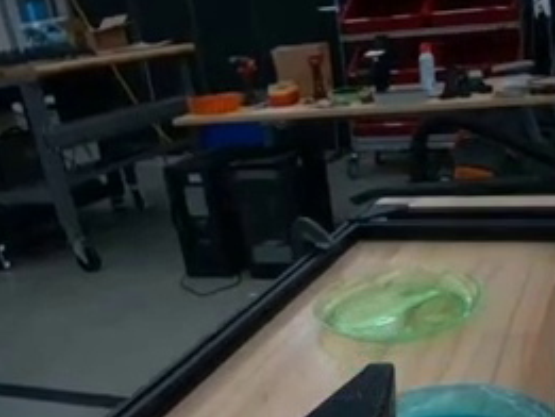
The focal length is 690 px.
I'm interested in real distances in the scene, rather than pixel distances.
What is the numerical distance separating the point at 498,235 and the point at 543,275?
5.08 inches

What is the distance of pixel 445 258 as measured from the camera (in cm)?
73.8

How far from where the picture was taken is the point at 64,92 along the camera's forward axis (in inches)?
166.72

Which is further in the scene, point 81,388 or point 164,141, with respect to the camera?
point 164,141

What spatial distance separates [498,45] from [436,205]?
2.968m

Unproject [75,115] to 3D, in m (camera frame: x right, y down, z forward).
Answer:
(-1.098, -0.505, 4.273)

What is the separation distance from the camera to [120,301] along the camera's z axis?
346.1cm

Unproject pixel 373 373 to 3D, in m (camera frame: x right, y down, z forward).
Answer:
(0.014, 0.024, 0.098)

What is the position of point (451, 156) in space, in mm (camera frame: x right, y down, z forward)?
(785, -239, 3060)

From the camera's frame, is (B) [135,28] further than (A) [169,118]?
Yes

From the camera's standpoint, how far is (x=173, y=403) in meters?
0.531

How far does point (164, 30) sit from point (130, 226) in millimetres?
1340

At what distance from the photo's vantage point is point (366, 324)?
1.981 ft

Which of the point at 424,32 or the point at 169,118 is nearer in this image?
the point at 424,32

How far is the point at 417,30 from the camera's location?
369.9 centimetres

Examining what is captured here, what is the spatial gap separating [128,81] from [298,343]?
4038 mm

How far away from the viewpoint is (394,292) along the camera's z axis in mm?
662

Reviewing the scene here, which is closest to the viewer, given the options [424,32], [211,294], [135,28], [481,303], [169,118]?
[481,303]

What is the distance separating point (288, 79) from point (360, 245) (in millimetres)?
2771

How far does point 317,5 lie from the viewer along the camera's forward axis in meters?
4.448

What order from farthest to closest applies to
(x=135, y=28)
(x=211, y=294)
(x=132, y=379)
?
(x=135, y=28) → (x=211, y=294) → (x=132, y=379)

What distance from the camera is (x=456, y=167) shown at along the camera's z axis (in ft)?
9.613

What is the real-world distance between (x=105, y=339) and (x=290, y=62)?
5.068 feet
